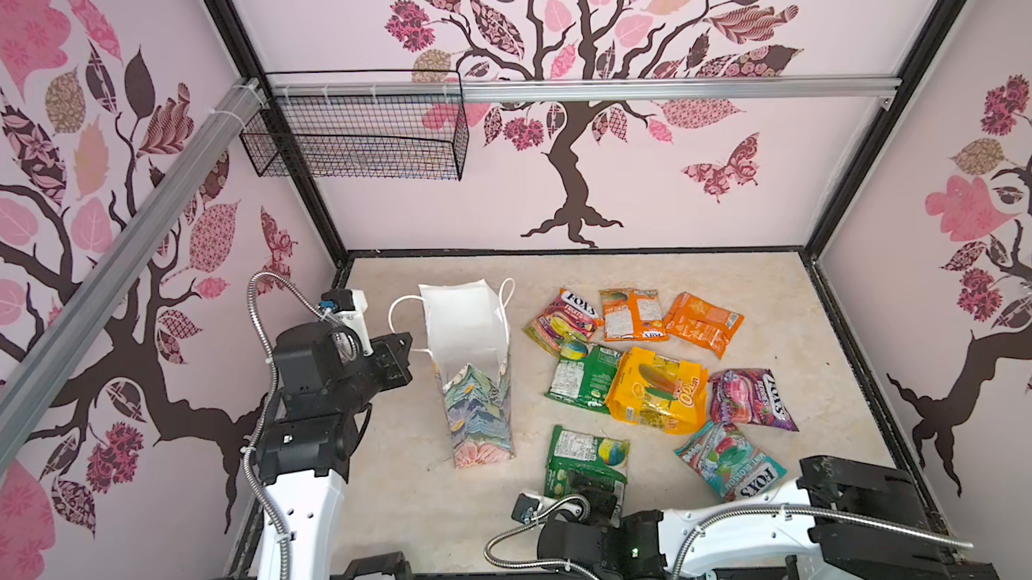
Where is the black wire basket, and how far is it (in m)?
(402, 133), 0.810 m
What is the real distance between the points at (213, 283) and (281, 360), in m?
0.423
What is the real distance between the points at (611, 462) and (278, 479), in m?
0.550
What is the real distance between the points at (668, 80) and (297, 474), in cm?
88.2
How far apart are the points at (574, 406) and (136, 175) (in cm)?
75.8
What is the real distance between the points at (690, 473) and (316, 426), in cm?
63.4
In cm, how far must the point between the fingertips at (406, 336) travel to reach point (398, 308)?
5.6
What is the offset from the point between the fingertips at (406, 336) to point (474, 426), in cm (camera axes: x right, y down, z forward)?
8.7, 15.3, 7.9
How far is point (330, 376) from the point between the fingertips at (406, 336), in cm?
19.8
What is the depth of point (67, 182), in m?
0.569
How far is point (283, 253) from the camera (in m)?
1.025
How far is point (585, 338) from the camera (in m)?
1.045
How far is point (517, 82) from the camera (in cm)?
94.5
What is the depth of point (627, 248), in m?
1.265
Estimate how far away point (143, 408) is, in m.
0.676
